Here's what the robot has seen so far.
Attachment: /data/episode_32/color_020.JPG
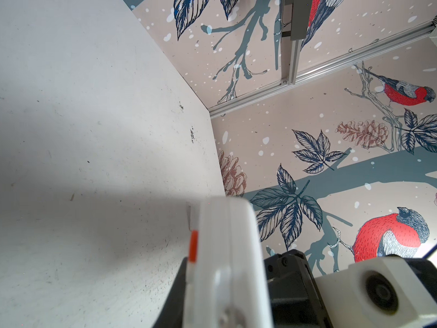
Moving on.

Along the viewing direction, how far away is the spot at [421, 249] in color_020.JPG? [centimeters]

64.9

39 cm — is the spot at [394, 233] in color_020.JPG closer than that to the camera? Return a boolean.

false

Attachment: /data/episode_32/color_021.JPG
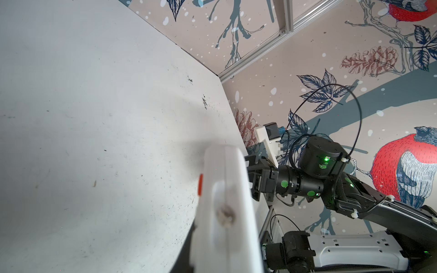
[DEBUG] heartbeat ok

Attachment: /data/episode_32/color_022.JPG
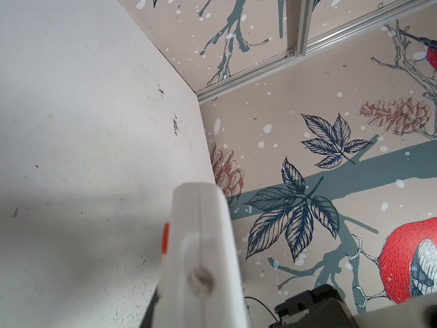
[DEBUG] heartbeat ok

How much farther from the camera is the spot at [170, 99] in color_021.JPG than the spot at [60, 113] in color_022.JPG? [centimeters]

18.3

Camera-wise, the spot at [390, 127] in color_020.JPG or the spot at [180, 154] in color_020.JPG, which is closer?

spot at [180, 154] in color_020.JPG

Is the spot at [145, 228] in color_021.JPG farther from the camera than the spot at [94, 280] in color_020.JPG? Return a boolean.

true

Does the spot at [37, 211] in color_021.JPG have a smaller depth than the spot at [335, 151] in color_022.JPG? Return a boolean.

true

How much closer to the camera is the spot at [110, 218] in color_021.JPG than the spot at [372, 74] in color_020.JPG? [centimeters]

58.4

